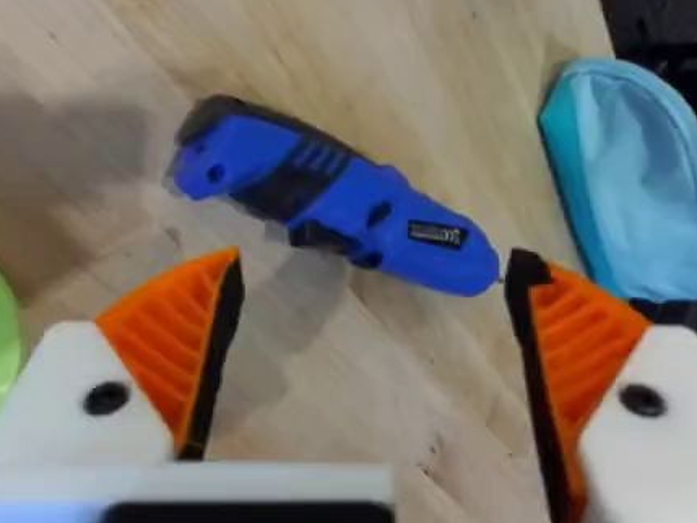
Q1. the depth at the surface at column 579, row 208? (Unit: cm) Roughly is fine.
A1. Approximately 45cm.

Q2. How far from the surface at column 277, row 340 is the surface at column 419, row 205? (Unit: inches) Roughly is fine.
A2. Approximately 4in.

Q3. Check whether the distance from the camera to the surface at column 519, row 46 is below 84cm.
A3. Yep.

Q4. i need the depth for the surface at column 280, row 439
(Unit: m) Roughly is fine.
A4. Approximately 0.31m.

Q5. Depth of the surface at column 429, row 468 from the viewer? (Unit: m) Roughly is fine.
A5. Approximately 0.40m.

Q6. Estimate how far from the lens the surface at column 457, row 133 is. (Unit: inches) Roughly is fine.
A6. Approximately 14in.

